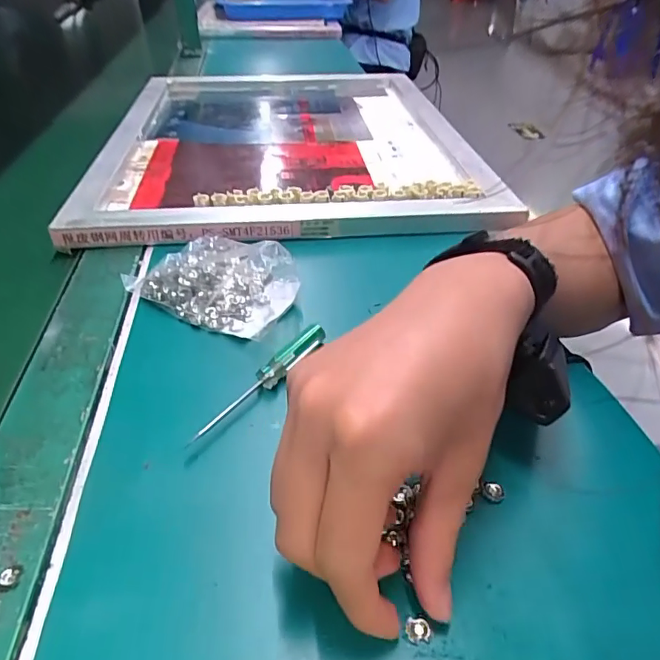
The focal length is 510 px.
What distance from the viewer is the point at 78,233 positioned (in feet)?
1.36

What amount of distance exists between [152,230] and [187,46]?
685 mm

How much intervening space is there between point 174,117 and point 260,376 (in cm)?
49.8

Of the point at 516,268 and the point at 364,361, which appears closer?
the point at 364,361

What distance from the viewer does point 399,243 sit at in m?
0.46

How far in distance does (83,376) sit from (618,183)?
365mm

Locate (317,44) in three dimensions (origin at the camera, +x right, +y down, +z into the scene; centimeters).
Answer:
(-2.8, -61.7, 109.5)

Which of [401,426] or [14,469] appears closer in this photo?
[401,426]

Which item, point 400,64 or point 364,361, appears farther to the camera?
point 400,64

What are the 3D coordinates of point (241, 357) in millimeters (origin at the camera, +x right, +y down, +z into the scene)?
(-58, 18, 330)

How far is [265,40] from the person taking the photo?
1053 mm

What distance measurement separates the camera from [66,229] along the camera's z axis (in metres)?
0.41

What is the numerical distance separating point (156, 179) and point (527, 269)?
420mm

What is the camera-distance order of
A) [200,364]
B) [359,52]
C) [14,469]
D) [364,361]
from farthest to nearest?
[359,52] > [200,364] > [14,469] > [364,361]

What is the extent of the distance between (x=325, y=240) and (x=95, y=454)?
0.26m

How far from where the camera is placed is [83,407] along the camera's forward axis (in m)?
0.29

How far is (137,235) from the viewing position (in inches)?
16.73

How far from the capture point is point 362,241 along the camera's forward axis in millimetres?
455

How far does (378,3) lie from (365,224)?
1.21 metres

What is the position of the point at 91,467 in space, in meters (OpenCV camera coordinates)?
(-0.126, 0.072, 0.266)

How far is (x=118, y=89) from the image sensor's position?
0.82 metres

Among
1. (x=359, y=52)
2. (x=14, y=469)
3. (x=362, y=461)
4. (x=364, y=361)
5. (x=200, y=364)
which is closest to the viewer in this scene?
(x=362, y=461)

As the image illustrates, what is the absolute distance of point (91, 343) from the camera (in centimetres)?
33.6
